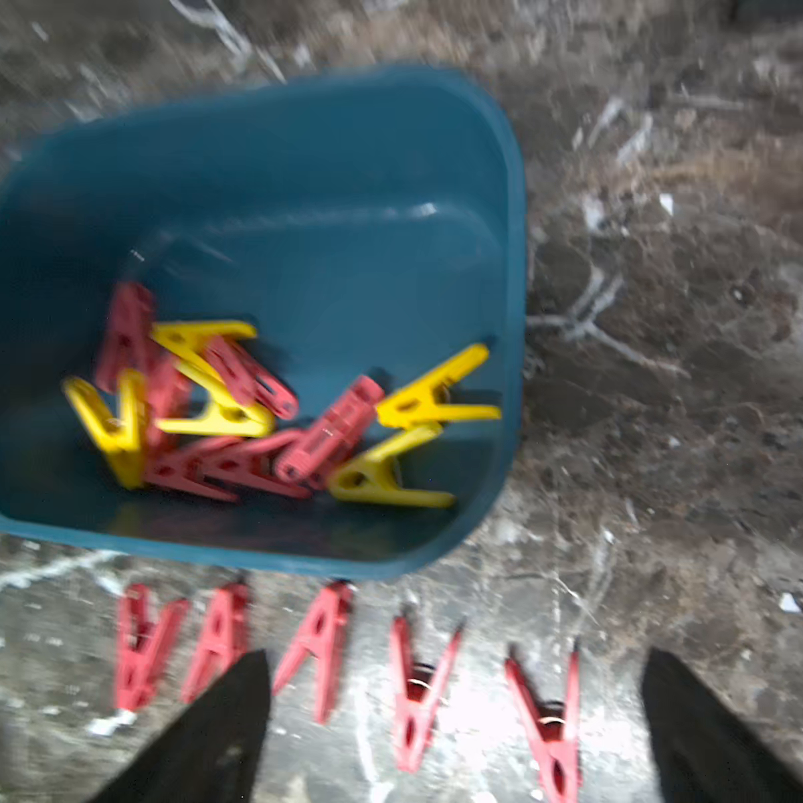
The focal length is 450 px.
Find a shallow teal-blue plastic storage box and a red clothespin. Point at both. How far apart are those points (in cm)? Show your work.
Shallow teal-blue plastic storage box: pixel (319, 207), depth ~ 22.9 cm
Red clothespin: pixel (319, 637), depth ~ 20.2 cm
Gap across the image ~ 19.1 cm
Depth gap = 22.9 - 20.2 = 2.7 cm
Distance = sqrt(gap across the image**2 + depth gap**2) = sqrt(19.1**2 + 2.7**2) = 19.3 cm
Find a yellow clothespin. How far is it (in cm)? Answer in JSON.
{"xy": [363, 480], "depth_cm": 20.8}
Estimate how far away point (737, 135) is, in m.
0.192
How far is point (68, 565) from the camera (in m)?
0.256
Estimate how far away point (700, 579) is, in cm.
17.9
